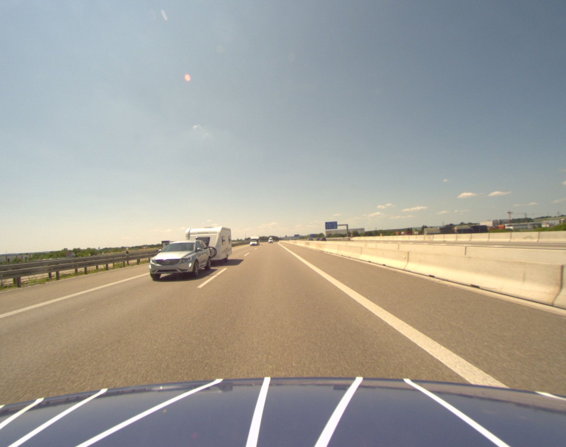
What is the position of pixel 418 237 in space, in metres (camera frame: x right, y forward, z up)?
(28.02, 58.43, -3.21)

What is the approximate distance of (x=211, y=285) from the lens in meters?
9.83

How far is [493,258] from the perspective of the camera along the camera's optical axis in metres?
10.2

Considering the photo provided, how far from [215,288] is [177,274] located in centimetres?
246

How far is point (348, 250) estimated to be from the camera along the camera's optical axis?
66.6 feet

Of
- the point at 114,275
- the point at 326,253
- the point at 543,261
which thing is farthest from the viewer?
the point at 326,253

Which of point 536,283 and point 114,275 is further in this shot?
point 114,275

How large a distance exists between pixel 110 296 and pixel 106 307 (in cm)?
167

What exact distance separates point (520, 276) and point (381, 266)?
294 inches

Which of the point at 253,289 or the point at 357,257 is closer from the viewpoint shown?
the point at 253,289

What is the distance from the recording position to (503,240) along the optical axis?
35620 millimetres

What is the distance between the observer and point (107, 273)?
15.2m

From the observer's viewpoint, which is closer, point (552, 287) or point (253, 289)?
point (552, 287)

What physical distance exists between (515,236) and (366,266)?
99.8ft

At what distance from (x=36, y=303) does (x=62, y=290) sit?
2.26 m

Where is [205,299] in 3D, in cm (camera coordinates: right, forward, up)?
(-224, 752, -218)

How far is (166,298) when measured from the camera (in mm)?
7788

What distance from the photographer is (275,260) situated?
1985cm

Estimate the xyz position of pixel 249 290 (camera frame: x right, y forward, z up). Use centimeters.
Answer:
(-113, 868, -220)

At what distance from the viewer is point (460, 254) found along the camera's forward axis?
1189cm

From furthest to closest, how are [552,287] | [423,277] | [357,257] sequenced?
[357,257]
[423,277]
[552,287]

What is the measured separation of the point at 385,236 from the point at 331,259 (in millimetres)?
66131

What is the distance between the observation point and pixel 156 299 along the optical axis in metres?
7.68
